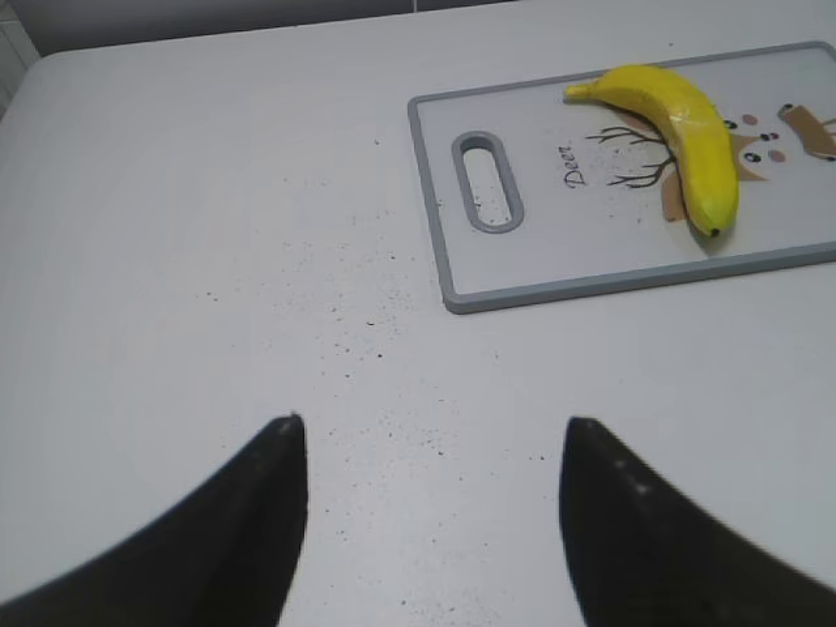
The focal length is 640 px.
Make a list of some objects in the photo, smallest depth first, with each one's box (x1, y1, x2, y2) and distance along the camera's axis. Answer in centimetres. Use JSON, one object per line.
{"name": "yellow banana", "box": [564, 65, 738, 236], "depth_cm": 43.7}
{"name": "white cutting board", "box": [409, 42, 836, 314], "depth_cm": 44.0}

